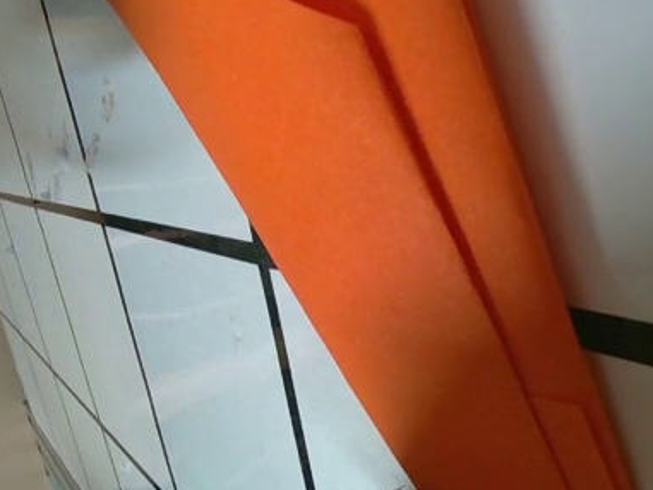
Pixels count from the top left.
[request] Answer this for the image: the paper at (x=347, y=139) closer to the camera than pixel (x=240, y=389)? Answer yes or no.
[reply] Yes.
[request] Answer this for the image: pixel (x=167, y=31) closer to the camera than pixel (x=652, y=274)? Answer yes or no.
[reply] No.
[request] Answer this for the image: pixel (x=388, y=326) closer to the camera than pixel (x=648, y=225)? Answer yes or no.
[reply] No.
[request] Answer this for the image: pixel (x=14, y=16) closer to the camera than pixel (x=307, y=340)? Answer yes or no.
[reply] No.
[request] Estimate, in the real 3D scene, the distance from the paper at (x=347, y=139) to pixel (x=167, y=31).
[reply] 0.041 m.
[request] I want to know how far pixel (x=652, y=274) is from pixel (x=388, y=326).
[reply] 0.034 m.
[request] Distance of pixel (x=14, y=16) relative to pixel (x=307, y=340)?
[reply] 0.166 m.
